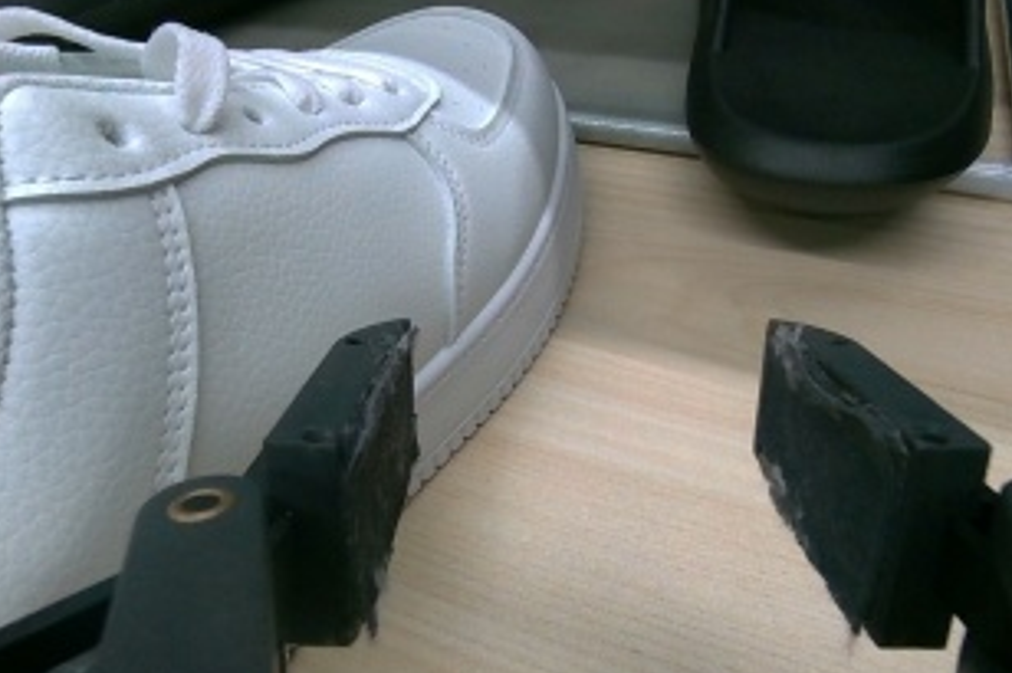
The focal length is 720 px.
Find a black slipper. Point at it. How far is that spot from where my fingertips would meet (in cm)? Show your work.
Where the fingertips would meet: at (580, 379), depth: about 11.2 cm
Black slipper: at (836, 86), depth: about 22.3 cm
Forward = object depth - fingertip depth = 22.3 - 11.2 = 11.1 cm
Right of the fingertips: about 8.9 cm
Down from the fingertips: about -8.4 cm
Distance = sqrt(forward^2 + right^2 + down^2) = sqrt(11.1^2 + 8.9^2 + (-8.4)^2) = 16.5 cm
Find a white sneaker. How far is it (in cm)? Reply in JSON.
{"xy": [221, 201], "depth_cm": 11.2}
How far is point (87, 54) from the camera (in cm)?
13.5
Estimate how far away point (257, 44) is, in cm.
35.7
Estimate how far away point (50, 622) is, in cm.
6.1
